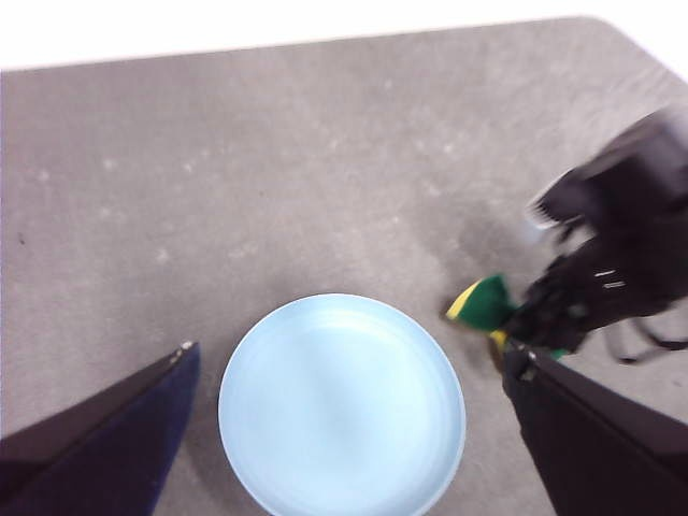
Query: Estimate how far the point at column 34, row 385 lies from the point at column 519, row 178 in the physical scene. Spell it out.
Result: five hundred seventy-two millimetres
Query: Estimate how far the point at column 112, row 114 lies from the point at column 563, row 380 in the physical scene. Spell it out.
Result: six hundred twenty-seven millimetres
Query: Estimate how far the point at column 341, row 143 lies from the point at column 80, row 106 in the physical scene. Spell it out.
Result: three hundred eighteen millimetres
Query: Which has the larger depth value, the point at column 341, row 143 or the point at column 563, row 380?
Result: the point at column 341, row 143
